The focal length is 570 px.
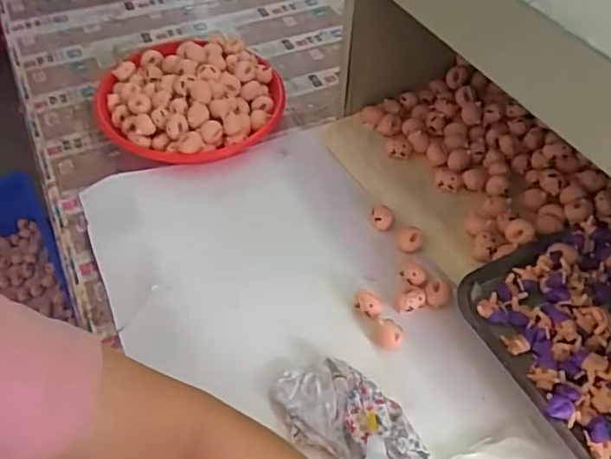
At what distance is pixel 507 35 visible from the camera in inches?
17.32

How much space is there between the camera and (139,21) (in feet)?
3.044

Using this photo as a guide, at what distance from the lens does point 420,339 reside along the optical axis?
0.561m

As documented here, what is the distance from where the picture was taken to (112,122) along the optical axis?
0.727 metres

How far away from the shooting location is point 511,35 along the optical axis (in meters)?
0.437

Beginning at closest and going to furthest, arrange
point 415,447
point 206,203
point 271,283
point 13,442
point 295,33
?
point 13,442 < point 415,447 < point 271,283 < point 206,203 < point 295,33

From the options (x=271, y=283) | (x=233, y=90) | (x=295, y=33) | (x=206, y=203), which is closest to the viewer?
(x=271, y=283)

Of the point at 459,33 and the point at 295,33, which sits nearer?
the point at 459,33

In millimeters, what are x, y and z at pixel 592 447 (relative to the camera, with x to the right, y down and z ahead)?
(234, 178, 467)

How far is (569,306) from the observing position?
0.546m

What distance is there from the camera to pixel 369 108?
0.734m

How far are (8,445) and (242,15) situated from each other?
0.795m

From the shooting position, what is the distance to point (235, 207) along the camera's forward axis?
2.119 ft

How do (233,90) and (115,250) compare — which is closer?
(115,250)

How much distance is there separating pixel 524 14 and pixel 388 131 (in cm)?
31.5

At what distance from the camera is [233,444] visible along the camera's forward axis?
337 millimetres

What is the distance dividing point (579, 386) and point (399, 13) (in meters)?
0.389

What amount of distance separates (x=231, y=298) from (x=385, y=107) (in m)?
0.331

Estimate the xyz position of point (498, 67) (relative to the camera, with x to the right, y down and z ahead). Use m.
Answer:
(0.155, -0.131, 0.459)

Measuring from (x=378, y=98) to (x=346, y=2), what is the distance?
293 mm

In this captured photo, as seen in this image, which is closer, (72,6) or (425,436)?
(425,436)

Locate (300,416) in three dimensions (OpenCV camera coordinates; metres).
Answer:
(-0.004, 0.160, 0.491)

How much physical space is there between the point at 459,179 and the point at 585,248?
153mm
